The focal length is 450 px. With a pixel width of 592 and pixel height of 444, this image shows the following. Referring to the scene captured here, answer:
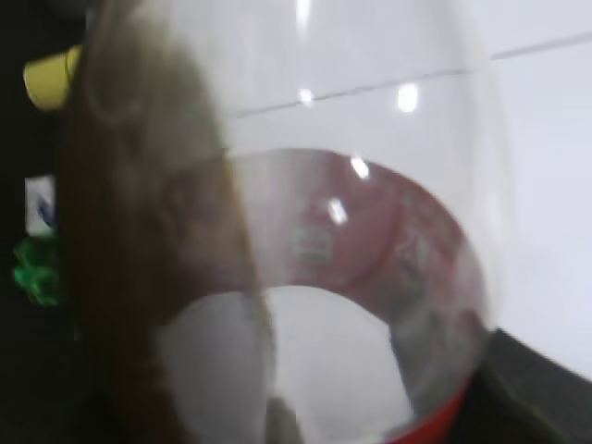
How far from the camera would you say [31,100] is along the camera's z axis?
53.8 cm
